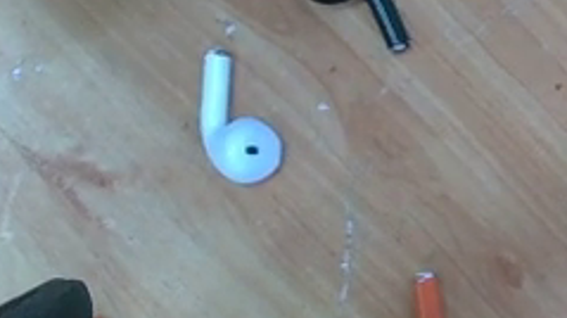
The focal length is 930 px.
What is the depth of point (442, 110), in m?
0.236
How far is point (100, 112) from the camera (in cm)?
22.2
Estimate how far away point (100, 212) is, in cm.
22.2
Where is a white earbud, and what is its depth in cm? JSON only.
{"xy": [245, 145], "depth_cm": 21.7}
